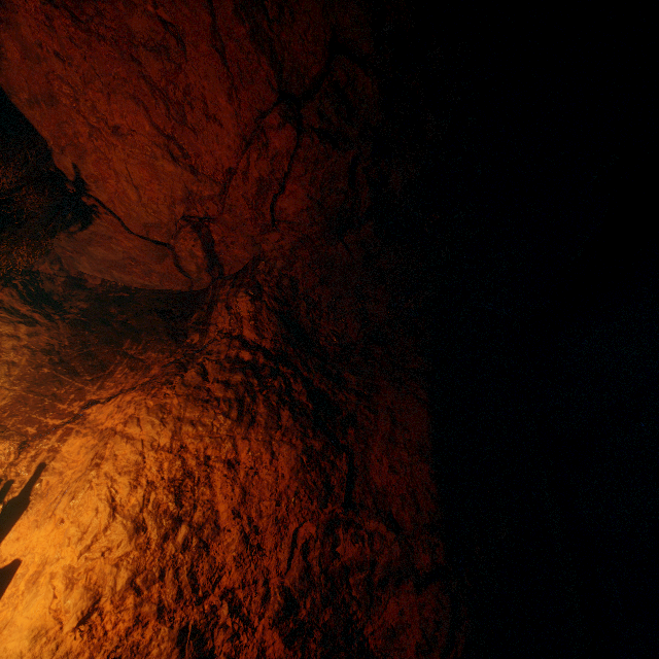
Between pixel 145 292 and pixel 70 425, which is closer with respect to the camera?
pixel 70 425

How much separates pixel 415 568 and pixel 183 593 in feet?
6.30

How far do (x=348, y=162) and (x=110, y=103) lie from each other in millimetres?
2221

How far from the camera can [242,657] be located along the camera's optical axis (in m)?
2.51

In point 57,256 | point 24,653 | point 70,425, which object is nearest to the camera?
point 24,653

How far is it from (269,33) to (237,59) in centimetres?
32

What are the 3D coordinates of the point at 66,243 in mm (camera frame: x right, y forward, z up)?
(-3590, 4496, 1173)

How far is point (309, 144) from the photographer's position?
2871 mm

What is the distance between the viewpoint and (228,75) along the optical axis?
2.62 metres

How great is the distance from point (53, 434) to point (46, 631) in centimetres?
188

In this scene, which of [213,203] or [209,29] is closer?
[209,29]

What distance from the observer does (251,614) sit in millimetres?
2686

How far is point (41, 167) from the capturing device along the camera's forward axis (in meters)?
3.41

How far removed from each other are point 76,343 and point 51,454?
1511 mm

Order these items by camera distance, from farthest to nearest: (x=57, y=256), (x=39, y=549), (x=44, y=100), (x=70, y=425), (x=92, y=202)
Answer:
(x=57, y=256)
(x=92, y=202)
(x=70, y=425)
(x=44, y=100)
(x=39, y=549)

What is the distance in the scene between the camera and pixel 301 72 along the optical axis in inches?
97.9

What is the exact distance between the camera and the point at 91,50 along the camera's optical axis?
2.77 metres

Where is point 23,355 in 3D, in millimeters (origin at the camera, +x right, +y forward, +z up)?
(-3672, 3949, -315)

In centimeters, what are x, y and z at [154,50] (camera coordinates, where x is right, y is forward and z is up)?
(-140, 264, 223)

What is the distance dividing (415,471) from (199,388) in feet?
7.95

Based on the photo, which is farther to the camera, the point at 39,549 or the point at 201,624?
the point at 39,549

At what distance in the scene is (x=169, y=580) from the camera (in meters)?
2.65

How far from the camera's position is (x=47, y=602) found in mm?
2395
